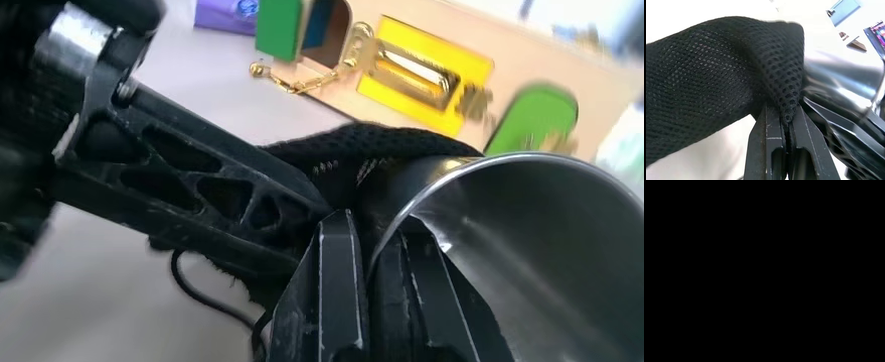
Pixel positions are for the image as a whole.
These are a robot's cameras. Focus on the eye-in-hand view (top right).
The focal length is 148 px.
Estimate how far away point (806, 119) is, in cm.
6.8
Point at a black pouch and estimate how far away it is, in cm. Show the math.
Location: (713, 79)
Opposite edges: (703, 22), (731, 123)
Size in the image = √((731 − 703)² + (123 − 22)²) = 105 px
True size ≈ 6.9 cm
Depth = focal length × true size / size in the image = 148 × 6.9 / 105 = 9.7 cm
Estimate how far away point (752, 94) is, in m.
0.087
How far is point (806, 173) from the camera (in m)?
0.057
